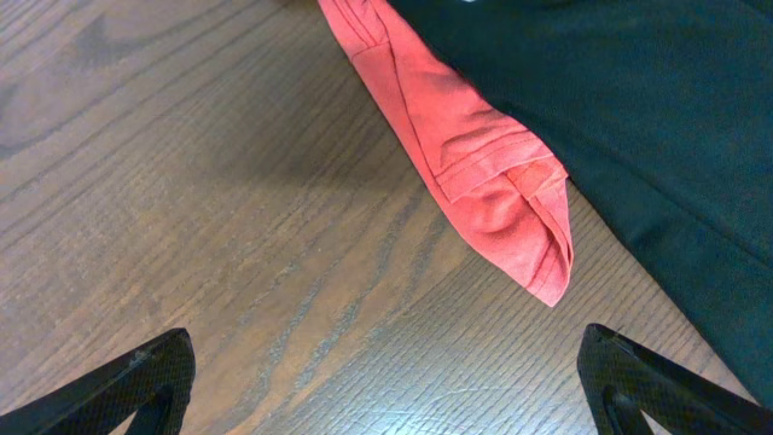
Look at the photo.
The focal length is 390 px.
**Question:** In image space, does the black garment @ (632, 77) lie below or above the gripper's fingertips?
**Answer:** above

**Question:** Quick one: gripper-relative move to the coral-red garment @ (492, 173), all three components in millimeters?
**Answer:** right by 58 millimeters, up by 4 millimeters and forward by 132 millimeters

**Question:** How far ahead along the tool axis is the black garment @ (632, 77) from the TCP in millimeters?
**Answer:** roughly 169 millimeters

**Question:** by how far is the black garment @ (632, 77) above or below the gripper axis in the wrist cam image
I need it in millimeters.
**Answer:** up by 50 millimeters

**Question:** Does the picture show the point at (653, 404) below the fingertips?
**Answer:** yes

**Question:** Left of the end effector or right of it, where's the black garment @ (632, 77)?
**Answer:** right

